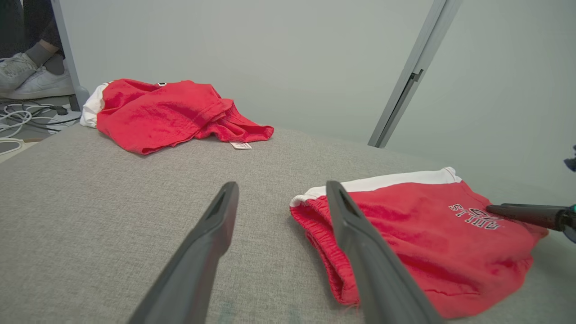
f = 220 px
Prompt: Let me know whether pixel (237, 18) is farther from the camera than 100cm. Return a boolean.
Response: False

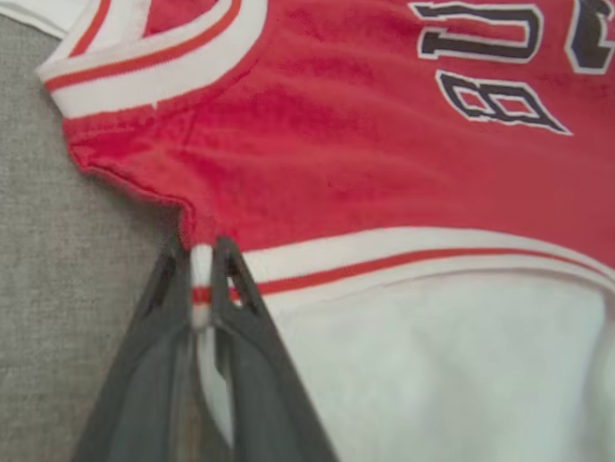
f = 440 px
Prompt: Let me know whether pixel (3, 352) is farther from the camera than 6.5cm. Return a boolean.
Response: True

